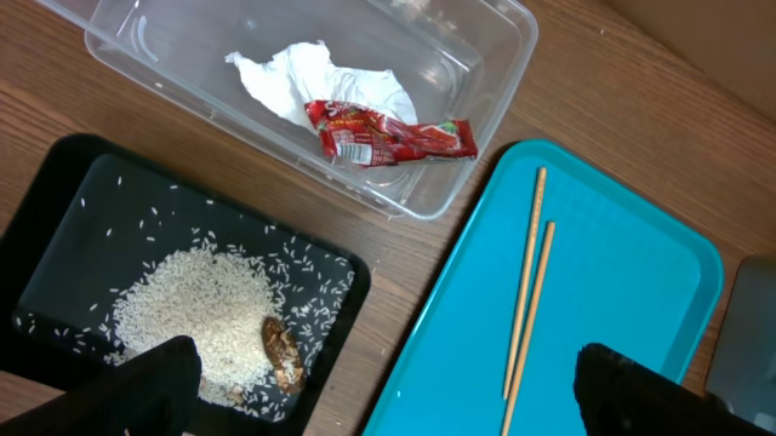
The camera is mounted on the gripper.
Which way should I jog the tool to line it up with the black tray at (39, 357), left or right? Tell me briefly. The black tray at (39, 357)? left.
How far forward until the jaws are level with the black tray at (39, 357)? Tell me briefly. 166 millimeters.
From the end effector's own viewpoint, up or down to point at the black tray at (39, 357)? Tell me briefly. Go down to aim at the black tray at (39, 357).
